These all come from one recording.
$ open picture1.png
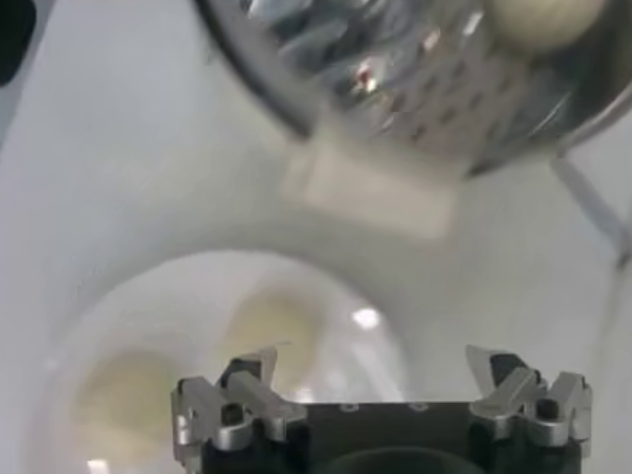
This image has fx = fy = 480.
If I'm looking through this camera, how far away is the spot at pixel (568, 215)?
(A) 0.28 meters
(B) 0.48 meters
B
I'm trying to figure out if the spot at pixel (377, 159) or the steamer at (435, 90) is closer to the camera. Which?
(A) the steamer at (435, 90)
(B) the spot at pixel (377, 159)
B
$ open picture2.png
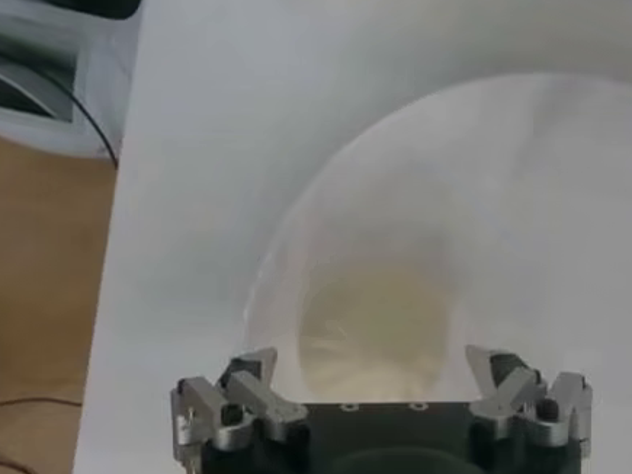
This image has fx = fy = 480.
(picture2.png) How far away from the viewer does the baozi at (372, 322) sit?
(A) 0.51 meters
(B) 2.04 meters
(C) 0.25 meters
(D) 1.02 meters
C
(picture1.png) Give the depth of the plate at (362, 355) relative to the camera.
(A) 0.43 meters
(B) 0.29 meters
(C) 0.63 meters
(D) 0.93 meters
A
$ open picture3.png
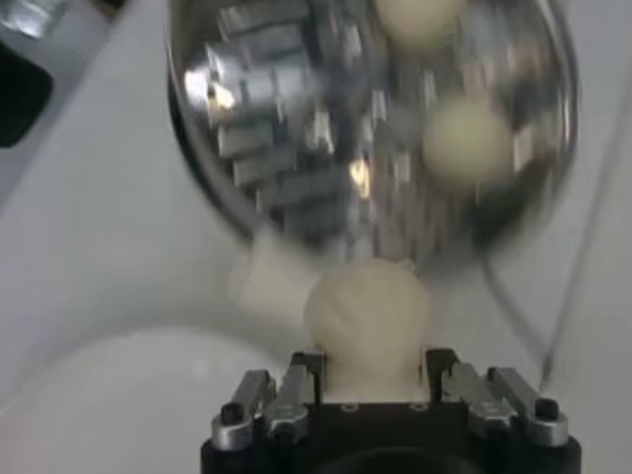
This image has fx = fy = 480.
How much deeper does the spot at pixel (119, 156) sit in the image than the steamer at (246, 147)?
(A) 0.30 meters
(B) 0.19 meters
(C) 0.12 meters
C
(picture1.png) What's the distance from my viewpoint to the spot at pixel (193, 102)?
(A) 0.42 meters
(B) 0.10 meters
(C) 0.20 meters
A
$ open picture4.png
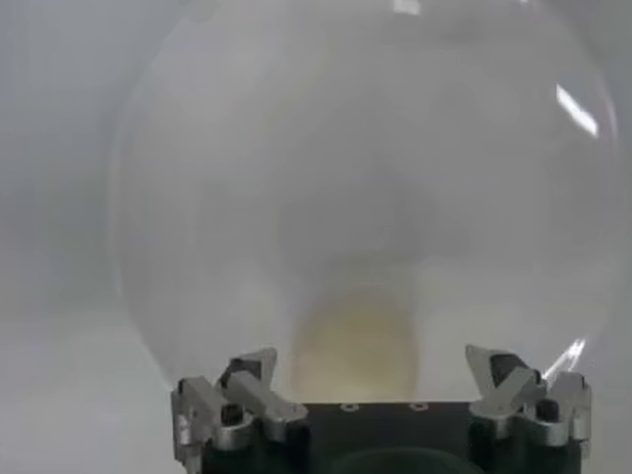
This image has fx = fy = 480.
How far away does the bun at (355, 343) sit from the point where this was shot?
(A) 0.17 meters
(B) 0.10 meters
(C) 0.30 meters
C
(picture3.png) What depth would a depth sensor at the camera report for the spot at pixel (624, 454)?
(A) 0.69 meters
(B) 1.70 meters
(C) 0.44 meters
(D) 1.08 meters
C
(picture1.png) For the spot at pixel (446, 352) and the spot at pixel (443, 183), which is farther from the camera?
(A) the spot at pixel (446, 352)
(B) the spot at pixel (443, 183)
A
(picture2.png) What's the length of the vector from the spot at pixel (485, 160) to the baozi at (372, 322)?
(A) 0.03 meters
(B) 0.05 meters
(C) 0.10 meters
C
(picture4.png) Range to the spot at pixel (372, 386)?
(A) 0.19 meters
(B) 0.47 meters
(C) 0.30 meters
C
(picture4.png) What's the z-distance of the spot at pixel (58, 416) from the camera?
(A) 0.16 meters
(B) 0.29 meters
B
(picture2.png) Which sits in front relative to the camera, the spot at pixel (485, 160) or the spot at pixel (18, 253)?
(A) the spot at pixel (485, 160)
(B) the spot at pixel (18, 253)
A
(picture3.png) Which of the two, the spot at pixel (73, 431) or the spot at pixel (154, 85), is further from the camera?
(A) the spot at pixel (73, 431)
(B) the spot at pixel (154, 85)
B
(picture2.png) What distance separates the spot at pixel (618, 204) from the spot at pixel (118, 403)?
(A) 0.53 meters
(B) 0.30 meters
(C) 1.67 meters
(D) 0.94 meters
B
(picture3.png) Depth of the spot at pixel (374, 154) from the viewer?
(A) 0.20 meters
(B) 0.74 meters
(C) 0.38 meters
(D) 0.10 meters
C
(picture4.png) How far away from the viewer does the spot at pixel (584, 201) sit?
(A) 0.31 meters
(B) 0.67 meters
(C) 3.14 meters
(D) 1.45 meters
A
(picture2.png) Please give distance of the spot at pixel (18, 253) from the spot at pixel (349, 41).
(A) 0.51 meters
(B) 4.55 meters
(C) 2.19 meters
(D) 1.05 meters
D
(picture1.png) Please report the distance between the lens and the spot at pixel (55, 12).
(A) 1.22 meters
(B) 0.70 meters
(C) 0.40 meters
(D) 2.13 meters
C
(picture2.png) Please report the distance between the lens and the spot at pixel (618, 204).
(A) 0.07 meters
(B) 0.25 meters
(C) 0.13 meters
B
